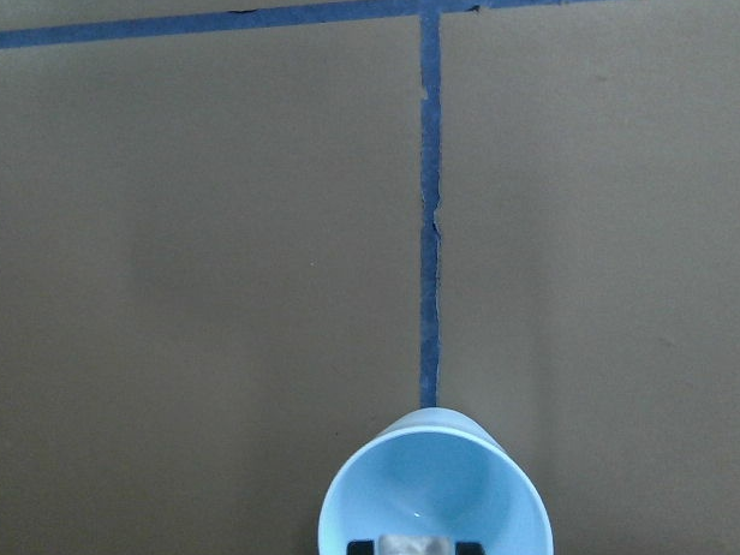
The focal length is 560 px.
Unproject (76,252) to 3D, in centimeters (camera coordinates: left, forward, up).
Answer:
(15.7, 29.6, 1.3)

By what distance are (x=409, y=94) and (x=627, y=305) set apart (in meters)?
0.144

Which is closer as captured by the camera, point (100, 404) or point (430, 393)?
point (430, 393)

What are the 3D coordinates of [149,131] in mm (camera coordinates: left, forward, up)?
(116, 291, 77)

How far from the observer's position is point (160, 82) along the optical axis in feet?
0.954

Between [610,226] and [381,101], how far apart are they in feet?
0.408

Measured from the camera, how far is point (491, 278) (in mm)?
265

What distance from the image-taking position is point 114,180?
29.4 centimetres

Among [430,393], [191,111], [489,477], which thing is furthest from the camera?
[191,111]

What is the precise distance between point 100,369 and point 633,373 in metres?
0.266

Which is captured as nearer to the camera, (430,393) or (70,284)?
(430,393)

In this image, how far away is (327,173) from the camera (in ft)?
0.909

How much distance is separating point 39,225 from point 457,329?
230 mm

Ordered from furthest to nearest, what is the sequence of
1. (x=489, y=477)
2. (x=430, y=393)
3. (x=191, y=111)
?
(x=191, y=111)
(x=430, y=393)
(x=489, y=477)

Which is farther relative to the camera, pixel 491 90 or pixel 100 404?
pixel 100 404

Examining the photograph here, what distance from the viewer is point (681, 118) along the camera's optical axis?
253 mm

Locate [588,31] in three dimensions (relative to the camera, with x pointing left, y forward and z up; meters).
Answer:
(-0.102, 0.260, 0.115)

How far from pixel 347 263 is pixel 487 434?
0.104m

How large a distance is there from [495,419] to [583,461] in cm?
4.3

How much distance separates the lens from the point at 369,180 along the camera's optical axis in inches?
10.78

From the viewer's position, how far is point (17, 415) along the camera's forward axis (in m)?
0.299

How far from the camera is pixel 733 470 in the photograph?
0.813 feet

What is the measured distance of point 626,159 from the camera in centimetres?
25.7
